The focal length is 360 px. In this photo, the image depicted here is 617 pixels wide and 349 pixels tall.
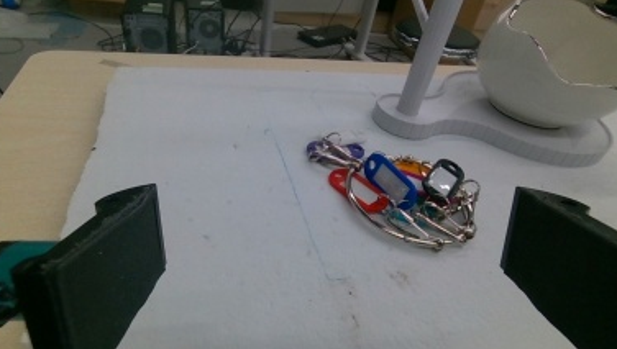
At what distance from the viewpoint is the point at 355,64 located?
0.479 metres

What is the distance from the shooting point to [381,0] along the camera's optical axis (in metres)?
2.519

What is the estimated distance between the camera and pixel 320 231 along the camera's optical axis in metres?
0.218

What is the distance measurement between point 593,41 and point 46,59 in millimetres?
555

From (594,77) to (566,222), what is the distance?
37.3cm

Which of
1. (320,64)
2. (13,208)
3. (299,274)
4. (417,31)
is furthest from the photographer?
(417,31)

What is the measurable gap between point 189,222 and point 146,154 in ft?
0.238

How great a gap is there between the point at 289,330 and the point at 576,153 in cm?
30.8

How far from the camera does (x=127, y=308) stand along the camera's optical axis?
0.070m

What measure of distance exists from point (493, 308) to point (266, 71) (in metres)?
0.297

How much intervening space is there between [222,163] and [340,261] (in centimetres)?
11.0

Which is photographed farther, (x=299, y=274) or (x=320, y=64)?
(x=320, y=64)

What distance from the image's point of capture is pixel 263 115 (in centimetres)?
30.9

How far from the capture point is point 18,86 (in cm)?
32.2

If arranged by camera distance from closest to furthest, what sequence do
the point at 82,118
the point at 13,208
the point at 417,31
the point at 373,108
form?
the point at 13,208 < the point at 82,118 < the point at 373,108 < the point at 417,31

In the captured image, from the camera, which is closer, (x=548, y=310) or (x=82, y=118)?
(x=548, y=310)

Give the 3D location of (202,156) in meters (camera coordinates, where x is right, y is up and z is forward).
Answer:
(-0.076, 0.013, 0.255)

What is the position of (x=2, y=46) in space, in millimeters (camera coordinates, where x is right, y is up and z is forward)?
(-1478, 619, 1670)

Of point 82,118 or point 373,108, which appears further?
point 373,108

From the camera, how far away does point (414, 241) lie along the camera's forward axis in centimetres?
22.0

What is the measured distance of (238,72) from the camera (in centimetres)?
36.7

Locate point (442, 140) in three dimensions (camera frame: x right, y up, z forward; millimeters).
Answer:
(121, 31, 328)

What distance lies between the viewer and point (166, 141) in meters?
0.260
